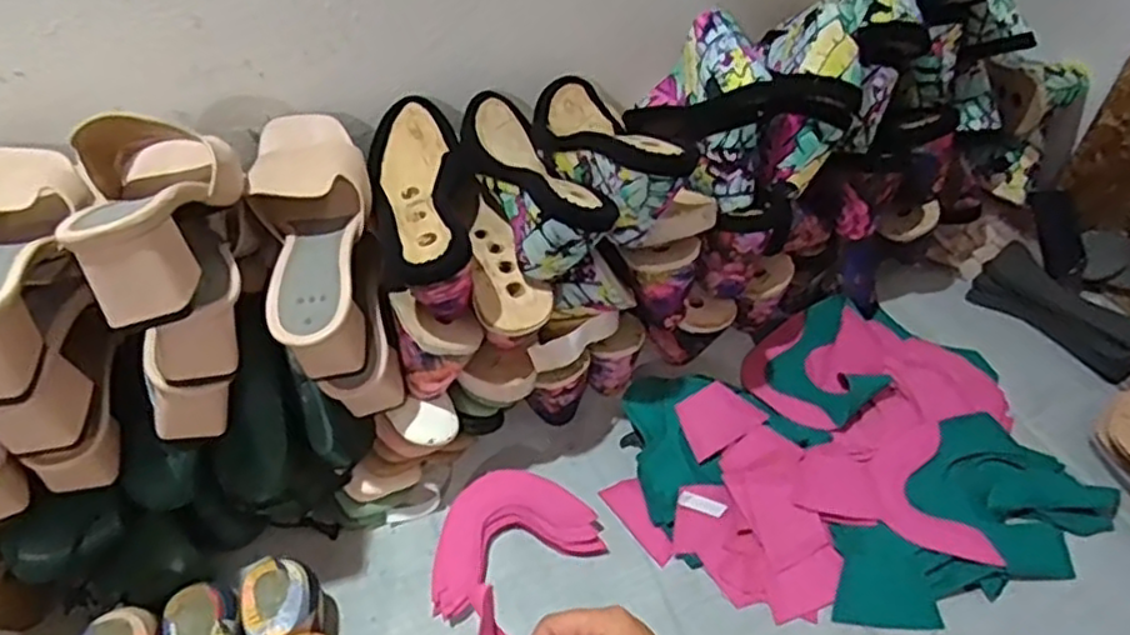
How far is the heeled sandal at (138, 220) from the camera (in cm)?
50.5
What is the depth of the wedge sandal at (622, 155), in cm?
64.4
